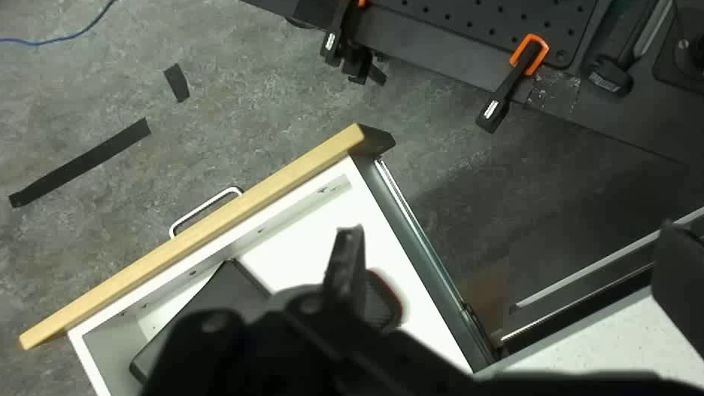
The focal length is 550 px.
How much more distant from the viewpoint is the point at <404, 76> than the point at <344, 357>? Round it. Use a full sentence.

With the point at <344, 357> set to zero depth, the point at <404, 76> sits at 126 centimeters.

Estimate the distance between the camera and the drawer seen at <198, 233>. Round it. Use a full sentence.

The camera depth at the drawer seen at <198, 233> is 60 centimeters.

Looking at this photo, what's the depth of the point at <477, 271>? Round it. Use a full sentence.

The estimated depth of the point at <477, 271> from the camera is 134 centimeters.

How far into the scene is the point at <579, 311>, counting from the camera? Round it. Use a full sentence.

From the lens, the point at <579, 311> is about 53 centimeters away.

what depth is the point at <593, 281> at
Round it. Use a full sentence.

From the lens, the point at <593, 281> is about 55 centimeters away.

How far from the camera would you say the point at <86, 71> is? Round it. Use a full sentence.

The point at <86, 71> appears at a camera distance of 160 centimeters.

